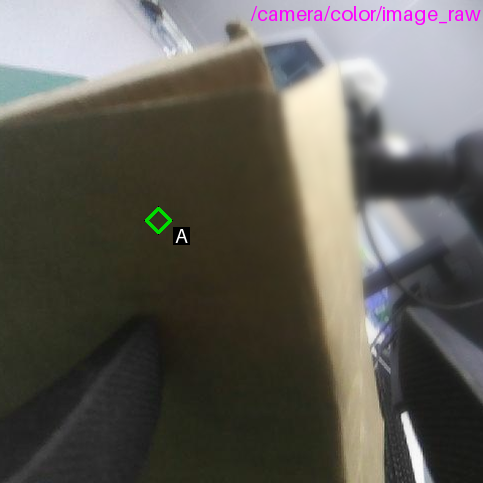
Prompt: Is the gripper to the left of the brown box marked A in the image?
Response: No.

